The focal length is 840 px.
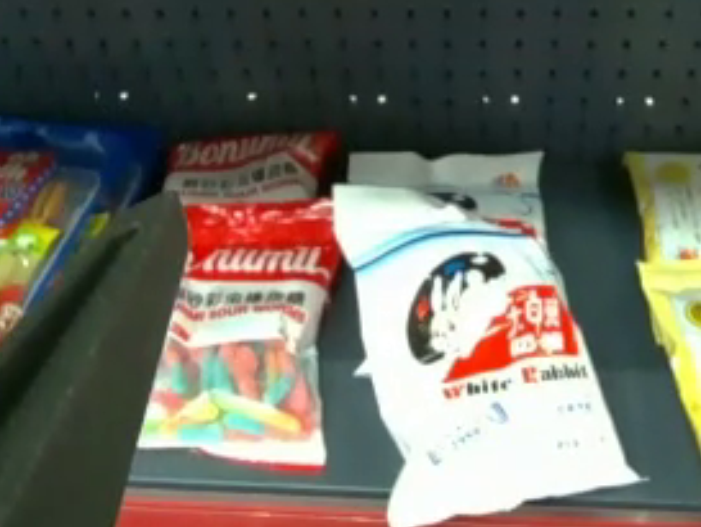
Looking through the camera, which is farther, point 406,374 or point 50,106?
point 50,106

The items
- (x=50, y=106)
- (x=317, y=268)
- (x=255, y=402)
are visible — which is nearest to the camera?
(x=255, y=402)

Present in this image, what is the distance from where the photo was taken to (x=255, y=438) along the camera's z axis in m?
0.48

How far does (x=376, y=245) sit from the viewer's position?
49.9cm

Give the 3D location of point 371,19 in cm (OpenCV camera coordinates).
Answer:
(1.6, -16.5, 57.4)

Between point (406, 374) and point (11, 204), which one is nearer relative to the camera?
point (406, 374)

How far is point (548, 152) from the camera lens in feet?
2.07

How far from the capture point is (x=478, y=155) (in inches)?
25.27

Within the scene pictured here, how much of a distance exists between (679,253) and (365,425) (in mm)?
238

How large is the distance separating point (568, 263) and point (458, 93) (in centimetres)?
14.7

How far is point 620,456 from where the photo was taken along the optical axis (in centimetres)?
45.0

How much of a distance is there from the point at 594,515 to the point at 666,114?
30.3cm

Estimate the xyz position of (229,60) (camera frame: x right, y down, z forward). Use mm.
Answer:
(-83, -144, 615)

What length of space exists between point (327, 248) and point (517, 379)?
6.38 inches

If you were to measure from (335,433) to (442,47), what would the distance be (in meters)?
0.27

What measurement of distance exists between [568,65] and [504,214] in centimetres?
11.5

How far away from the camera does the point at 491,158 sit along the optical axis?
0.60 m

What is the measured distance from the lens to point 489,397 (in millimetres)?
451

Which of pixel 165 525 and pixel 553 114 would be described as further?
pixel 553 114

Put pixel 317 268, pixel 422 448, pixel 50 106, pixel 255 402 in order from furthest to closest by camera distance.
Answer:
pixel 50 106, pixel 317 268, pixel 255 402, pixel 422 448

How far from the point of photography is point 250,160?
0.63 meters

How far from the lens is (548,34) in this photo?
56.1 cm

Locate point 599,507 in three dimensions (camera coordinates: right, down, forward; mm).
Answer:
(135, 132, 444)
